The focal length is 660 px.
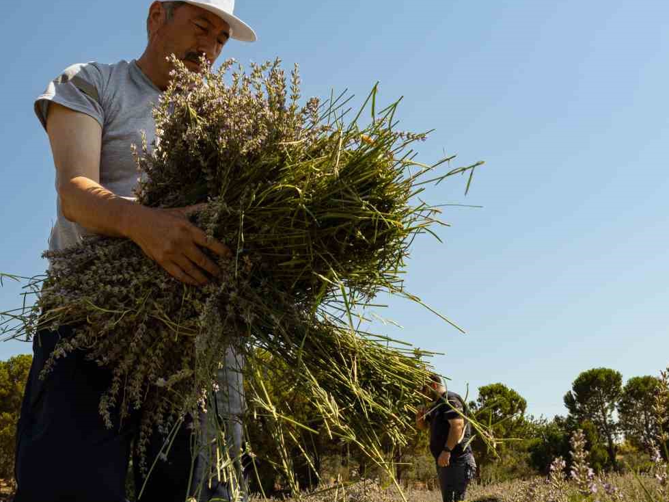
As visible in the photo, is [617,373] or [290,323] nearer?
[290,323]

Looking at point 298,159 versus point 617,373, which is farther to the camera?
point 617,373

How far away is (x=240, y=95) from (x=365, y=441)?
96cm

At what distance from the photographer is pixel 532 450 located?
18.4 meters

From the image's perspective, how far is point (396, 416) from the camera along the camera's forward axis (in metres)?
1.78

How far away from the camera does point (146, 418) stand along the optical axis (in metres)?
1.59

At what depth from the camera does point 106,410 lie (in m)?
1.48

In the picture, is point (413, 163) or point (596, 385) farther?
point (596, 385)

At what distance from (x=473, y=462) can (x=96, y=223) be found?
5882mm

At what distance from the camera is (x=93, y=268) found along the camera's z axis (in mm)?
1588

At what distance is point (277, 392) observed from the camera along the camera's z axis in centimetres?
174

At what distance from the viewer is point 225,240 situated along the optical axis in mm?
1569

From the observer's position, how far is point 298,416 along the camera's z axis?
176cm

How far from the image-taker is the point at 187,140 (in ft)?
5.31

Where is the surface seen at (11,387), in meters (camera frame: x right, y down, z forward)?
(-11.21, 4.72, 22.03)

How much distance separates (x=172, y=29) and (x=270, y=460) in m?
1.28

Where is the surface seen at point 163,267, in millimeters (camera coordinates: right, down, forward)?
(-402, 37, 1520)

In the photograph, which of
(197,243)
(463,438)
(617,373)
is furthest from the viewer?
(617,373)

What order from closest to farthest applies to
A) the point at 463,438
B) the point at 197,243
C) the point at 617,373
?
1. the point at 197,243
2. the point at 463,438
3. the point at 617,373

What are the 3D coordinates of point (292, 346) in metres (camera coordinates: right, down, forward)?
(-0.11, 0.24, 1.61)

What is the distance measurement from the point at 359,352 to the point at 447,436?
4.60m

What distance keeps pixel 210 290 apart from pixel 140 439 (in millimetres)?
429

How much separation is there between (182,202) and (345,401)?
67cm
